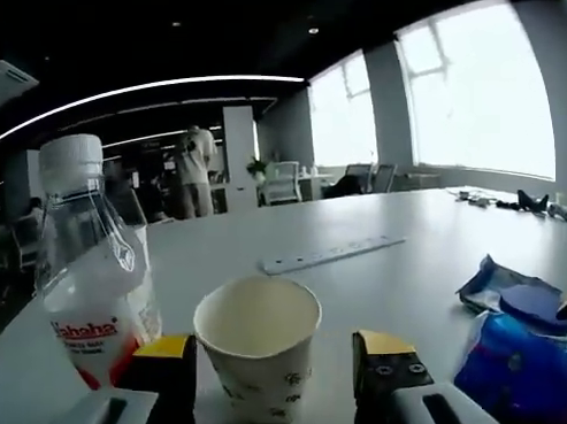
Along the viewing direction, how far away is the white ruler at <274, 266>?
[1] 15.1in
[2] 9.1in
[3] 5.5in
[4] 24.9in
1
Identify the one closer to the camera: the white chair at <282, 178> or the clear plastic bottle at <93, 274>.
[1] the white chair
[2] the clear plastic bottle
2
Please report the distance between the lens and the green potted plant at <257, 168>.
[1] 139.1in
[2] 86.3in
1
